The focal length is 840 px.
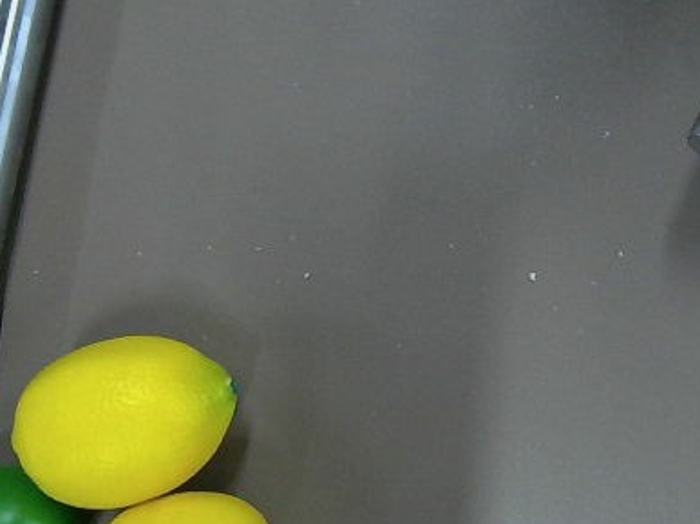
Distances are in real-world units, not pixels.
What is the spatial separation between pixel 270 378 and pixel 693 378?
0.178 meters

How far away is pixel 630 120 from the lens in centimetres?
33.7

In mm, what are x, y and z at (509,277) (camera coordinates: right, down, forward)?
(66, 6, 345)

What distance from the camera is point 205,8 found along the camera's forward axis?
1.257ft

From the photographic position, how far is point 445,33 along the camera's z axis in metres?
0.357

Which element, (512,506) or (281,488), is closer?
(512,506)

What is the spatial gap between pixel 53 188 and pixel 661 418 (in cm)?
28.5

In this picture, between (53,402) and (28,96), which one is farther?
(28,96)

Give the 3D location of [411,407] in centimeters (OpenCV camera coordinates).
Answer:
(2.6, 6.2, 35.2)

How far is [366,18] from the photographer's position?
0.366m

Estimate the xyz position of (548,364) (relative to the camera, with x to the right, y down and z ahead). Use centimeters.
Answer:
(8.2, 4.2, 33.9)

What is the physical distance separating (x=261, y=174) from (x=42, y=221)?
0.105 meters

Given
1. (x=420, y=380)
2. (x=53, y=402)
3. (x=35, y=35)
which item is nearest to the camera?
(x=53, y=402)

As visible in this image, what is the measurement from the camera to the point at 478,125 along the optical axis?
35.2 cm

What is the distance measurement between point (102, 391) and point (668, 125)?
0.246 meters

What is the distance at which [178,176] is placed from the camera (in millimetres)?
382

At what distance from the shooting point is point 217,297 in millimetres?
375

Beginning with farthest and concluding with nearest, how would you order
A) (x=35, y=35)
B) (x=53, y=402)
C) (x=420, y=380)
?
(x=35, y=35) > (x=420, y=380) > (x=53, y=402)

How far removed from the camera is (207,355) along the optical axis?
375mm

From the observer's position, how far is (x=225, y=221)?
1.234 feet

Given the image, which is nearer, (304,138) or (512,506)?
(512,506)

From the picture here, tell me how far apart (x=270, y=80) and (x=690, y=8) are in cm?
17.8

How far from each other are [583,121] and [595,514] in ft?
0.532
